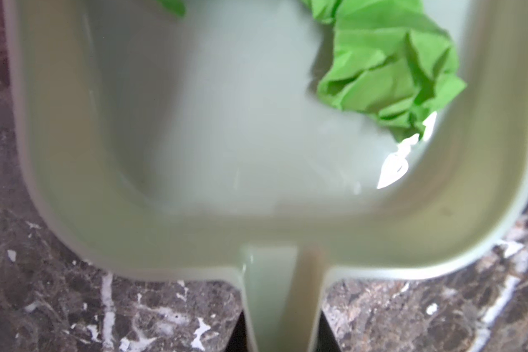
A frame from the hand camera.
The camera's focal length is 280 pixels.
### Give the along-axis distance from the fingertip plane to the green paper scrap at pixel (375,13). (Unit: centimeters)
approx. 1.6 cm

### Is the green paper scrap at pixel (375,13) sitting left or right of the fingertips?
right

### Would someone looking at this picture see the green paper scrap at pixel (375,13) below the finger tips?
no

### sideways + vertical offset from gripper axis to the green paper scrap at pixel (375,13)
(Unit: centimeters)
right by 2.4 cm and up by 8.7 cm

